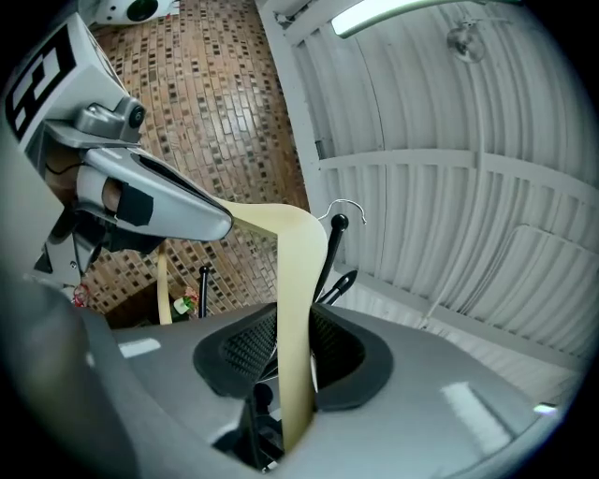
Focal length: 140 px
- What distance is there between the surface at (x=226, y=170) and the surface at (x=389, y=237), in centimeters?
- 155.7 centimeters
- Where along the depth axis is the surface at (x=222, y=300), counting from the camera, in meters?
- 1.068 meters
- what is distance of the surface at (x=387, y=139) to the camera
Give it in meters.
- 0.898 meters
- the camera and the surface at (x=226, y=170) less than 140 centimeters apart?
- Yes
